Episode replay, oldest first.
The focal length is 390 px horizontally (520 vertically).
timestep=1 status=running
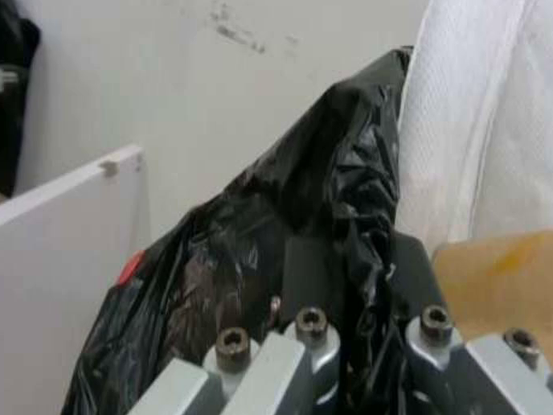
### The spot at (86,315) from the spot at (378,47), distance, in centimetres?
73.7 centimetres

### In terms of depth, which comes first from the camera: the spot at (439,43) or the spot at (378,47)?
the spot at (439,43)

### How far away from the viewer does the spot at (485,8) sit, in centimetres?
14.1 centimetres

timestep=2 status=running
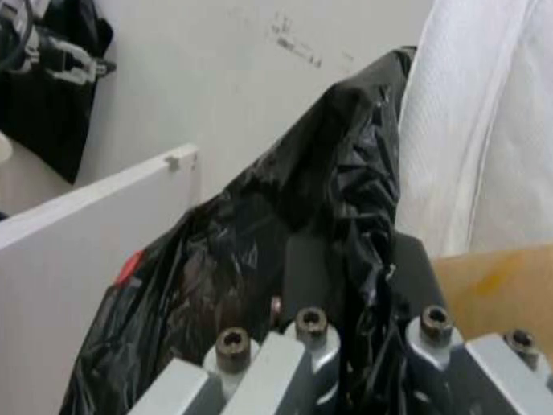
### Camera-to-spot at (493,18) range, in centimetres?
14.1 centimetres

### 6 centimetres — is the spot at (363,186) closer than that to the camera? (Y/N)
N

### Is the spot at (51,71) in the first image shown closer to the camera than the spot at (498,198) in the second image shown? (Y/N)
N

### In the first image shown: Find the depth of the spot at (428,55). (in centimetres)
13.2 centimetres

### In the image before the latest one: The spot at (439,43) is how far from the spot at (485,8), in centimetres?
2.8 centimetres

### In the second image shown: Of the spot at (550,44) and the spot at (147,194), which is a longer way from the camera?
the spot at (147,194)

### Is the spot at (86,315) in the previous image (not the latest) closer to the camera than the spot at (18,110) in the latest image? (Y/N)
Y

